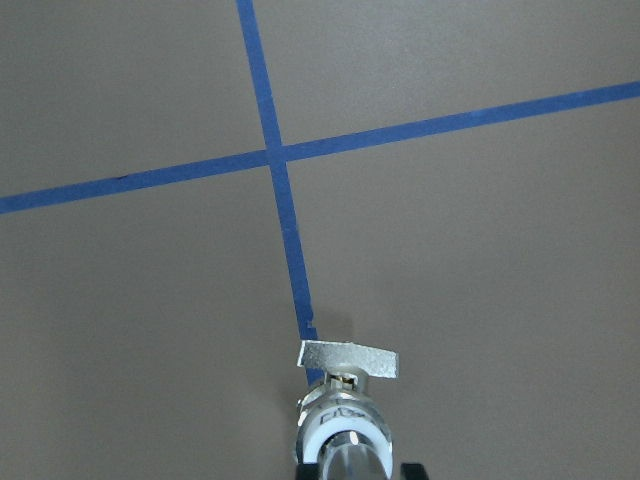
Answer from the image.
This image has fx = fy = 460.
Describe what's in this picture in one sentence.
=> A shiny rounded metal part with a flat tab is at the bottom of the view, over a plain greyish surface with two crossing blue lines.
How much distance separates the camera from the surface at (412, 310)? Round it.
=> approximately 27 cm
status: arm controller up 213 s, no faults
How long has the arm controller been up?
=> 213 s
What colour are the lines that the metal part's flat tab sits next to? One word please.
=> Blue
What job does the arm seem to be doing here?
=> It seems to be picking up or positioning a shiny metal part over a flat surface.
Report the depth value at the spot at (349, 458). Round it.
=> approximately 16 cm
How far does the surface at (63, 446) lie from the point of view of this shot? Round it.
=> approximately 26 cm
